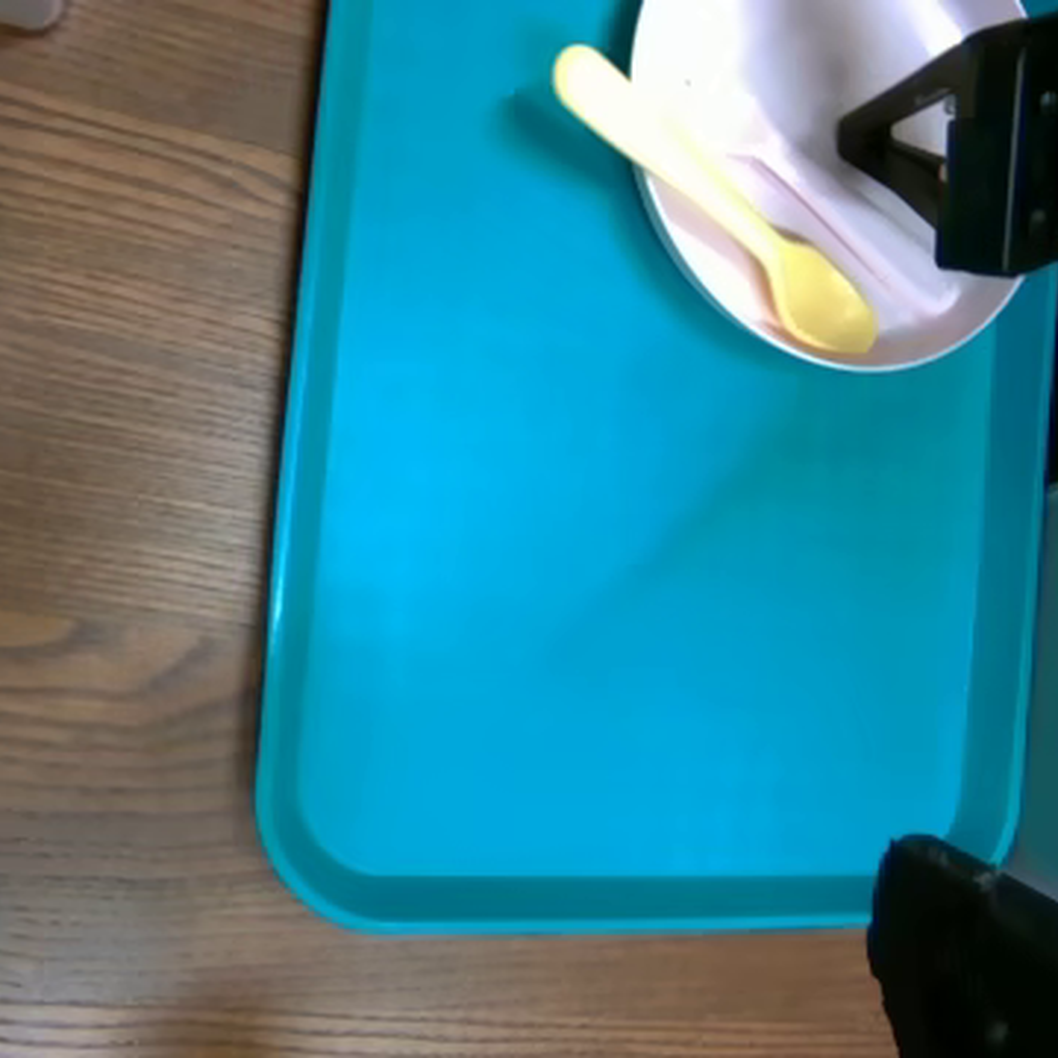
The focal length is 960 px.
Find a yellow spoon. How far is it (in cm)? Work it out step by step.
Location: (821, 307)
Opposite edges: (564, 52), (863, 352)
Apparent span = sqrt((863 - 564)^2 + (352 - 52)^2) = 424 px
Physical span ≈ 15.5 cm
Distance = focal length * physical span / apparent span = 960 * 15.5 / 424 = 35.1 cm
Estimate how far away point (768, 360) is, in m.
0.363
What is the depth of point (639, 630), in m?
0.349
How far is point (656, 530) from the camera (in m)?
0.351
